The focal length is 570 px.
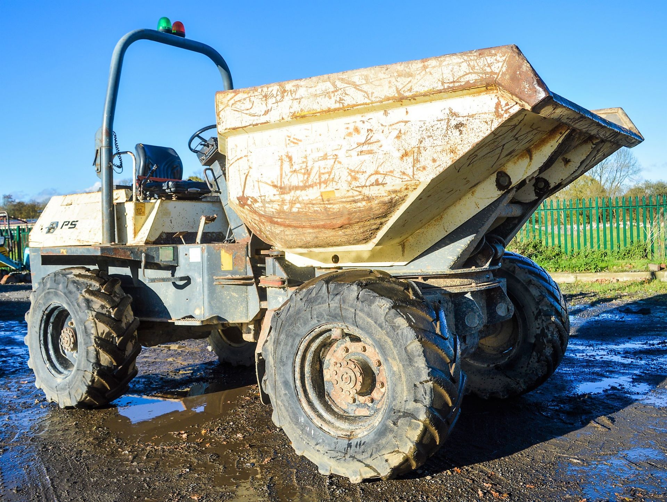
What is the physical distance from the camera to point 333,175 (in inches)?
122

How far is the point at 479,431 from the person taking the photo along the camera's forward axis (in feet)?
12.2

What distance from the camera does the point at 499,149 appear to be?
3025mm

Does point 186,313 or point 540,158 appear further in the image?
point 186,313

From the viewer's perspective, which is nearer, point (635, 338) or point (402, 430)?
point (402, 430)

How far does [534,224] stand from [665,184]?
1224 cm

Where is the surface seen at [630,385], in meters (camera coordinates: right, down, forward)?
(2.38, 1.08, 4.61)

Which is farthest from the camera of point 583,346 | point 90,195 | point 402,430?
point 583,346

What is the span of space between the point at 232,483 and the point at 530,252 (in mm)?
11845

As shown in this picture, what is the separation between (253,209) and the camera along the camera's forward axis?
3.43m

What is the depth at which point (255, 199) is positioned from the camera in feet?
11.0

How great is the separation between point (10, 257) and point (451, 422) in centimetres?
2061

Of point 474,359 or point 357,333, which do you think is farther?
point 474,359

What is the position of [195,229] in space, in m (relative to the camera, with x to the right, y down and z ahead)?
(-1.16, -0.18, 4.79)

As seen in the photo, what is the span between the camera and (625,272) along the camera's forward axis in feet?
35.8

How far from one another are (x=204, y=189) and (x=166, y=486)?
8.40 feet

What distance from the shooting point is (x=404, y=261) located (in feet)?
11.5

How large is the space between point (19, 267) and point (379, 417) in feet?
55.5

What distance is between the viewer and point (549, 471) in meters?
3.08

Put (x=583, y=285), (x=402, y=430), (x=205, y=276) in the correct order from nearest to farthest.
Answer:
(x=402, y=430)
(x=205, y=276)
(x=583, y=285)

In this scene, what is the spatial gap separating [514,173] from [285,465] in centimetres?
214

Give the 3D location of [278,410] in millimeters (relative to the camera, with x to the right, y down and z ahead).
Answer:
(-313, 907, 3266)

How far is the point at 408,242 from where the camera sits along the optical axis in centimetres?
349
